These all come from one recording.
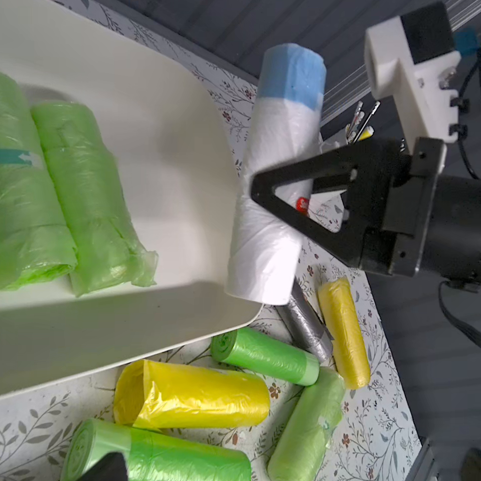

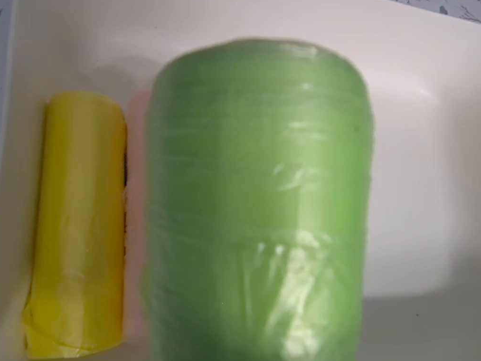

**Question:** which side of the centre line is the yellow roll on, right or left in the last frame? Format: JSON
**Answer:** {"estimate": "left"}

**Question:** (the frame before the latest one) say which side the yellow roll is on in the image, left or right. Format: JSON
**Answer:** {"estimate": "left"}

